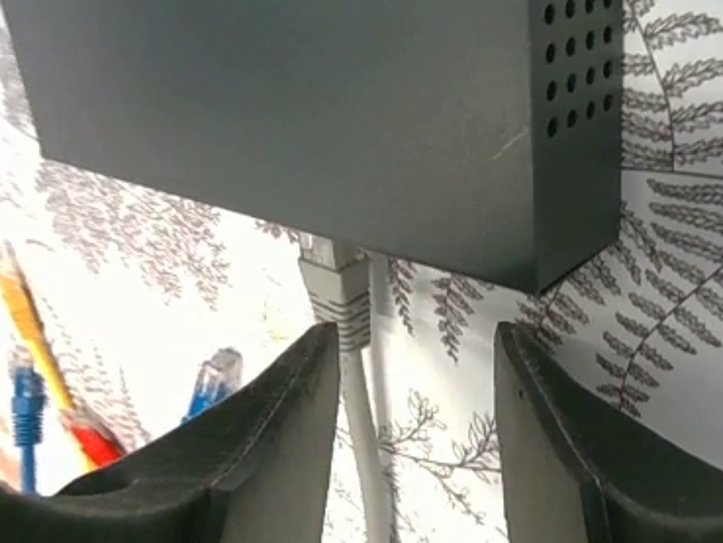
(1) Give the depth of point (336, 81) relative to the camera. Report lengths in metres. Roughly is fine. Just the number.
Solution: 0.12
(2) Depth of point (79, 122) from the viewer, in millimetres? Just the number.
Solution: 192
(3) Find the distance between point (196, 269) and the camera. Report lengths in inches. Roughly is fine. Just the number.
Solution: 9
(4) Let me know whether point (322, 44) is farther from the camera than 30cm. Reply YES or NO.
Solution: NO
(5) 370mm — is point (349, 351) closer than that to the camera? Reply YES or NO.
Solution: YES
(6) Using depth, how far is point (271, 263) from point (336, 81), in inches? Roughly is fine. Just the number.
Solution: 3
